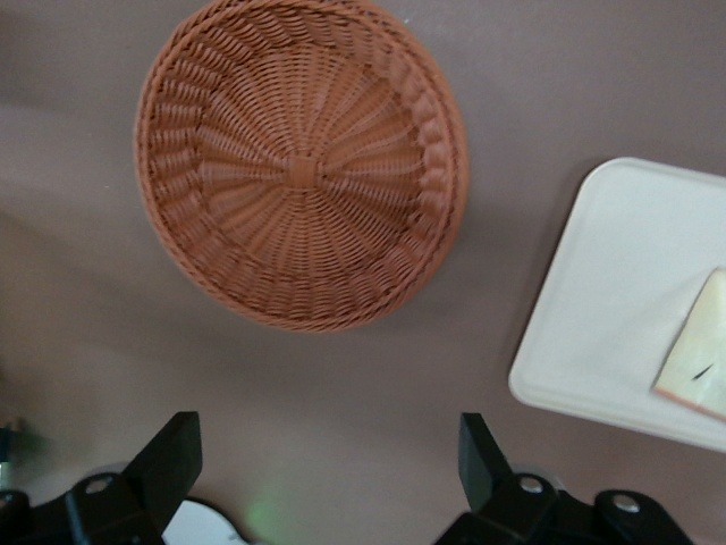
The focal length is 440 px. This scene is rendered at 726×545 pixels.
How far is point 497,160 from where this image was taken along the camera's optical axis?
0.404 metres

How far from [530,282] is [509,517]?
0.376m

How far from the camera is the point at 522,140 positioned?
39.5cm

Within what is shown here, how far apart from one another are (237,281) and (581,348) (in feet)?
1.184

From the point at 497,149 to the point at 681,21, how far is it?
0.543 feet

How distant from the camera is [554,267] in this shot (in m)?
0.429

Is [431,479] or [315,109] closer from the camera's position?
[315,109]

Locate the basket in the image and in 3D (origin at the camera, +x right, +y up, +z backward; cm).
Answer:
(301, 165), at (-6.2, 10.7, -41.8)

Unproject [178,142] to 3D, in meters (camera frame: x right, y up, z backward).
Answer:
(-0.174, 0.126, -0.407)

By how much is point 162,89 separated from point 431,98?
0.736ft

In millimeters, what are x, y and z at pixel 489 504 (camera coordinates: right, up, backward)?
(27, -50, -97)

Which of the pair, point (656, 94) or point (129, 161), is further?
point (129, 161)

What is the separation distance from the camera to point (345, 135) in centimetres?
40.1

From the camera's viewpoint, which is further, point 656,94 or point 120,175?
point 120,175

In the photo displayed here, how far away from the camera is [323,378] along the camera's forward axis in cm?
51.3

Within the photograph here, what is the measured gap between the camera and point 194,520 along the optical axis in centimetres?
58.0

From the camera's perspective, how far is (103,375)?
55.3 cm

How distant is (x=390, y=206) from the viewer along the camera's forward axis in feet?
1.369
